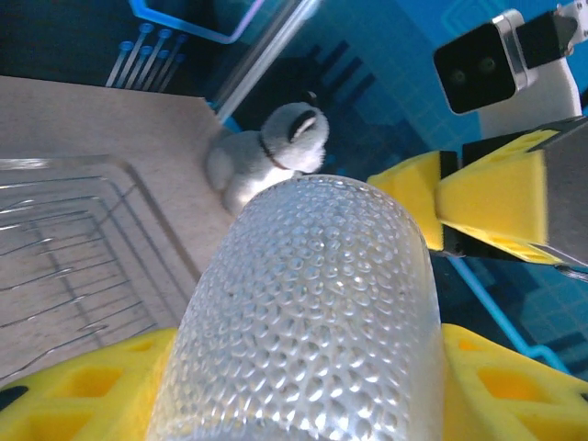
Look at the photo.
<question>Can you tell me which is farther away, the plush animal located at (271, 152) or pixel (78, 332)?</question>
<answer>The plush animal located at (271, 152).</answer>
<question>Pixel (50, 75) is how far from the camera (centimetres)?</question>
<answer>53.2 cm.</answer>
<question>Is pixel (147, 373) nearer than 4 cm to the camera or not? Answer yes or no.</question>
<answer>No.</answer>
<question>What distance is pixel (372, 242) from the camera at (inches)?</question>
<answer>3.2 in.</answer>
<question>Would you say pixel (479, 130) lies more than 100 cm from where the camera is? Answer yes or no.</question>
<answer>No.</answer>
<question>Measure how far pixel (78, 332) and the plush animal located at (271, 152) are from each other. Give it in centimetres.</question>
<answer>36.7 cm.</answer>
